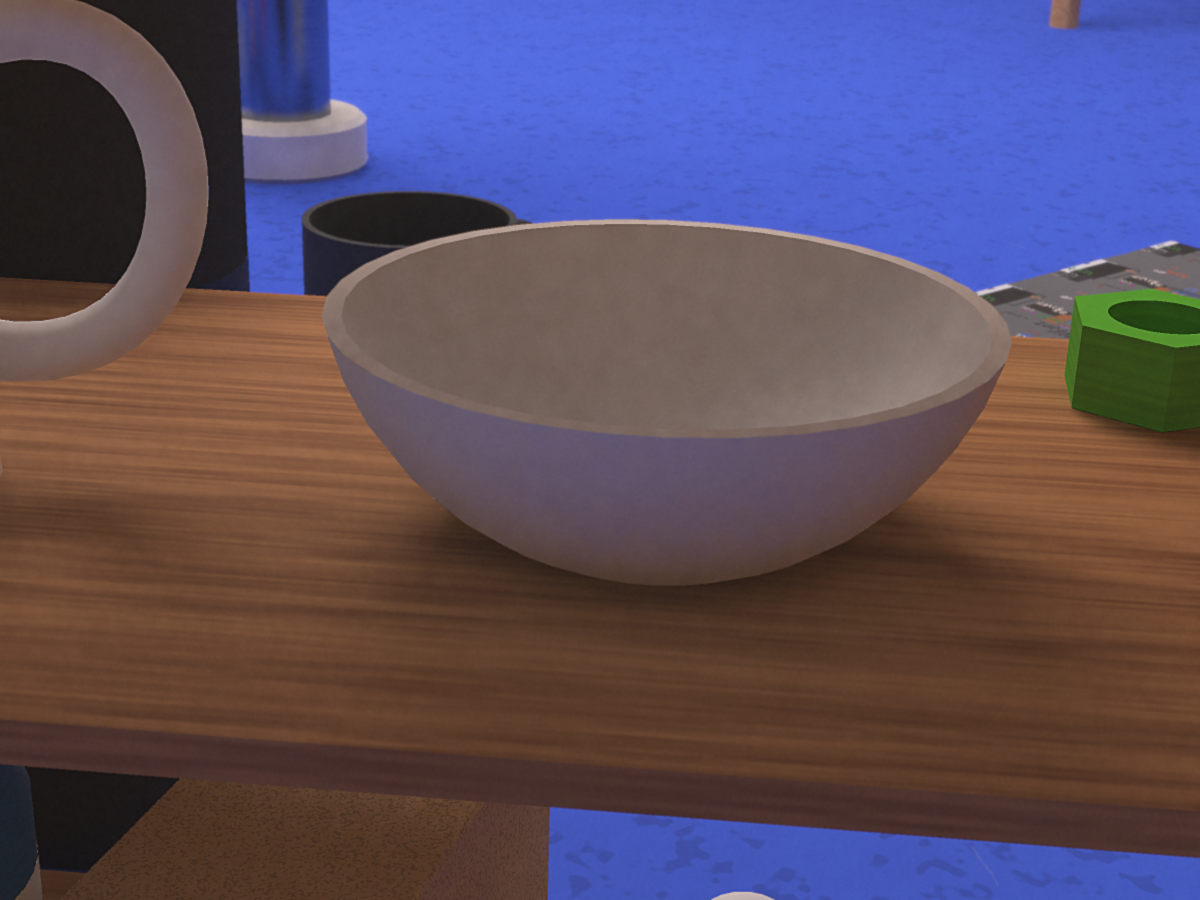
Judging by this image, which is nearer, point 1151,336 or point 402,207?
point 1151,336

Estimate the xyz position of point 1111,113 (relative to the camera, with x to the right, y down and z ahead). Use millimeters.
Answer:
(397, -261, 1429)

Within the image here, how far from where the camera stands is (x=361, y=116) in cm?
118.3

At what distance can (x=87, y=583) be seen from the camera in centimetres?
27.4

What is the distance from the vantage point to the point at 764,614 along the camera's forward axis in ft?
0.892

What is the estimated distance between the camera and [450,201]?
0.797m

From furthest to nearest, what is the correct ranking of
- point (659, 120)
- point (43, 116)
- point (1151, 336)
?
point (659, 120)
point (43, 116)
point (1151, 336)

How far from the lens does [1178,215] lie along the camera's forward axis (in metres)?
1.146

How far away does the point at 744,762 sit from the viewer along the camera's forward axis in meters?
0.234

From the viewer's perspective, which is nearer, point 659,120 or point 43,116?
point 43,116

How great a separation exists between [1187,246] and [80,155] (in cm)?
72.1

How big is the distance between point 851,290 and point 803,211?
819 millimetres

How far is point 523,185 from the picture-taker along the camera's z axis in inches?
45.93

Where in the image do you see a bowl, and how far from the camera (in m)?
[663, 365], 0.332 m

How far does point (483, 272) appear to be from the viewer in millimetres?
324

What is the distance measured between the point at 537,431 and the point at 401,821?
0.144 m

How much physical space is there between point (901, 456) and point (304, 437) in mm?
122

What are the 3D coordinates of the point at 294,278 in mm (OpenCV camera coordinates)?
(-161, -90, 970)
